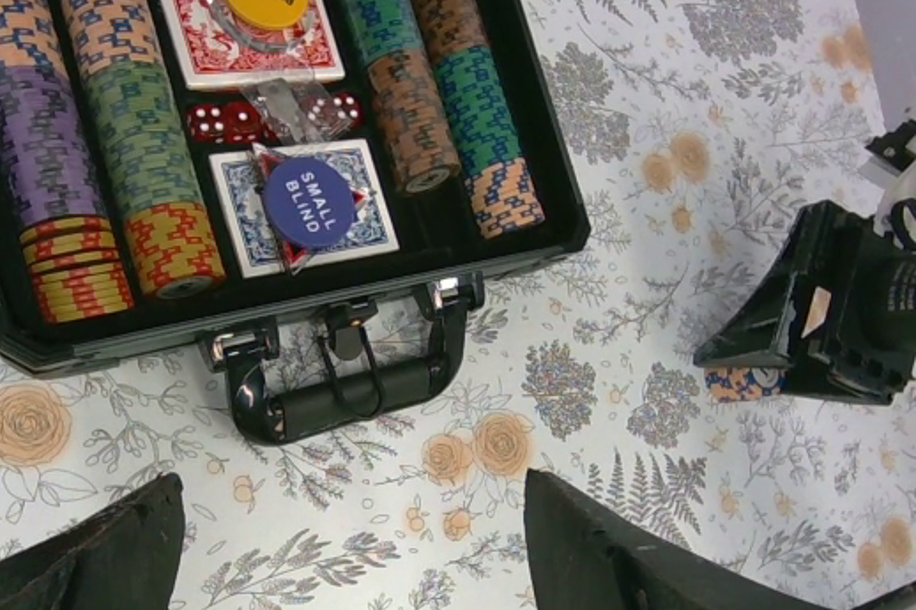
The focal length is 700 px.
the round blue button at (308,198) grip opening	4.7 cm
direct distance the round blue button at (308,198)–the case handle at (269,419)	11.2 cm
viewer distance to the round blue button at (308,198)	34.6 cm
